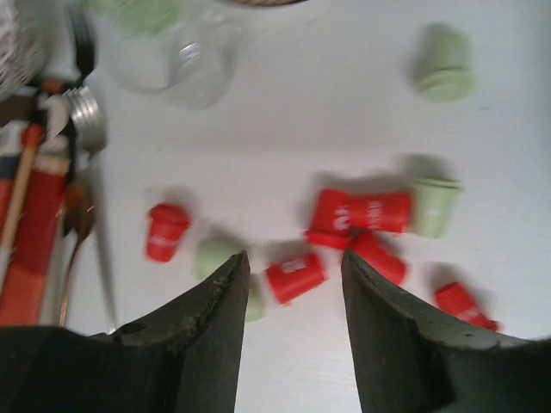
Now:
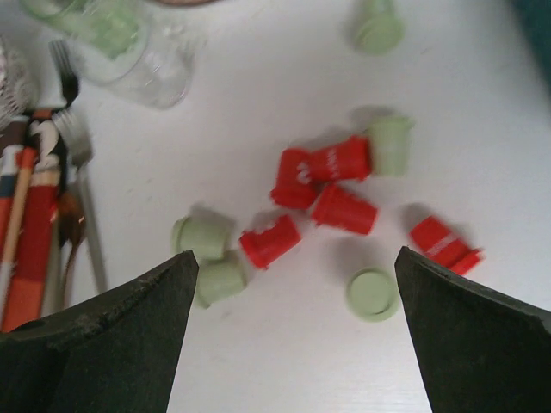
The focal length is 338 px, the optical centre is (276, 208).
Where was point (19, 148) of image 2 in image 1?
[24, 124]
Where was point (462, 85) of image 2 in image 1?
[514, 153]
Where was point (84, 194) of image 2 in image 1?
[95, 186]
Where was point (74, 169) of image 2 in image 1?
[86, 155]
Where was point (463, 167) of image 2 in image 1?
[496, 236]
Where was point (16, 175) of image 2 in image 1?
[20, 155]
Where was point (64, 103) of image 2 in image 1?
[76, 75]
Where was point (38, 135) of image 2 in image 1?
[45, 111]
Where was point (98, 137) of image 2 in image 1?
[115, 123]
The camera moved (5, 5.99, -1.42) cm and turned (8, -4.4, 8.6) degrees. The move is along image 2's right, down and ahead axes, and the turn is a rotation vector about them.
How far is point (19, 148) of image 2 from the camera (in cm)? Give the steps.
In image 1: (24, 124)
Lens distortion: small
Without the rotation = (24, 124) rotated by (-8, 4.4, -8.6) degrees = (60, 209)
Disparity in y = 209 - 148 = 61 px
Pixels from centre = 209 - 208 = 1 px
Depth = (focal length · move down - pixels from centre · move ahead) / disparity = (338 · 5.99 - 1 · (-1.42)) / 61 = (2024.62 - (-1.42)) / 61 = 2026.04 / 61 = 33.2 cm
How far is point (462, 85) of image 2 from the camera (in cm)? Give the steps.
In image 1: (514, 153)
Lens distortion: small
Without the rotation = (514, 153) rotated by (-8, 4.4, -8.6) degrees = (541, 161)
Disparity in x = 541 - 462 = 79 px
Pixels from centre = 541 - 276 = 265 px
Depth = (focal length · move right - pixels from centre · move ahead) / disparity = (338 · 5 - 265 · (-1.42)) / 79 = (1690 - (-376.3)) / 79 = 2066.3 / 79 = 26.2 cm
